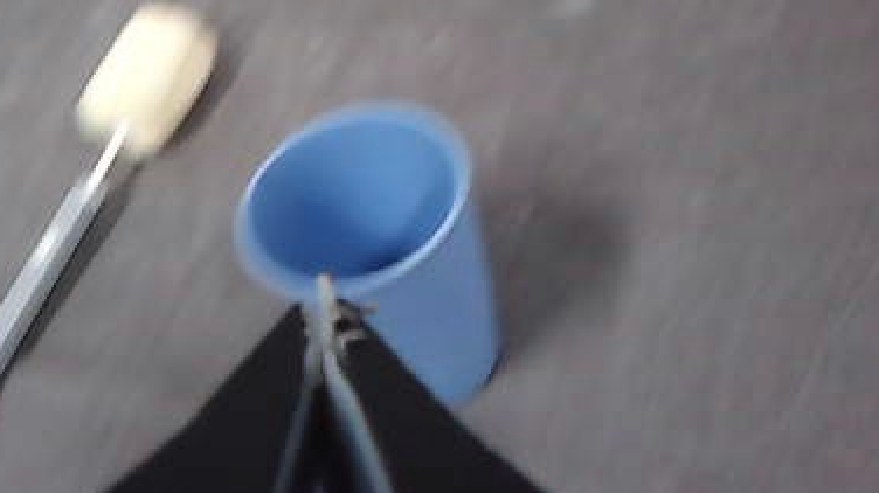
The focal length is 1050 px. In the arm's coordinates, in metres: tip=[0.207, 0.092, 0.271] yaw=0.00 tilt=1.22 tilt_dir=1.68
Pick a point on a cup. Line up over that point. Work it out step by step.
Cup: at (358, 199)
Going straight down, the gripper lands: below the image
Offset right in the image ≈ -0.041 m
Offset up in the image ≈ 0.207 m
Image right, in the arm's axes = (cos(yaw), sin(yaw)) = (cos(0.00), sin(0.00)) = (1.000, 0.000)
Image up, in the arm's axes = (-sin(yaw), cos(yaw)) = (0.000, 1.000)
Move = offset right × image right + offset up × image up = -0.041 × (1.000, 0.000) + 0.207 × (0.000, 1.000) = (-0.041, 0.207) m
New position = tip + move = (0.207, 0.092) + (-0.041, 0.207) = (0.166, 0.299) m
Distance to move = √((-0.041)² + 0.207²) = 0.211 m
Lined up before the move (within 0.02 m)? 0.211 ≥ 0.02, so no
